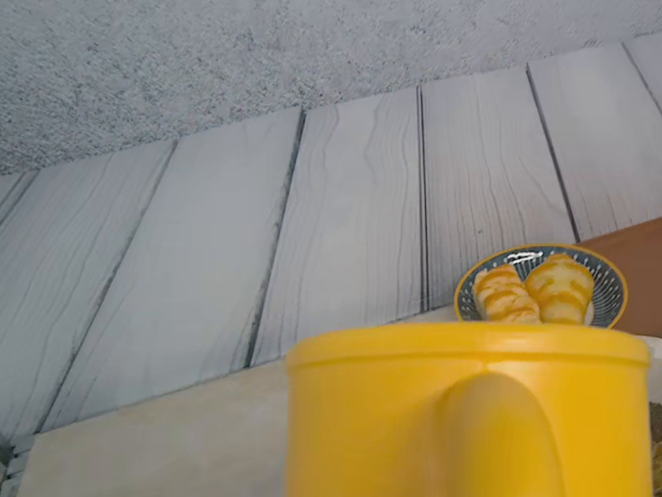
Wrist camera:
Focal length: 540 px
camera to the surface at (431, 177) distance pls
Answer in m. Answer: 0.641m
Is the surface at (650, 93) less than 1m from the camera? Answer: yes
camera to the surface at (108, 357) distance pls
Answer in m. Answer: 0.677m
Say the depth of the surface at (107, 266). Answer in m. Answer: 0.639m
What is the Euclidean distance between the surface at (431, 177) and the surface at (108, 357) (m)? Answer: 0.399m
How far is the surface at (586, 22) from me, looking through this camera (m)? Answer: 0.602m
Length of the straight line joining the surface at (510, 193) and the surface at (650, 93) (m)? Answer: 0.212m
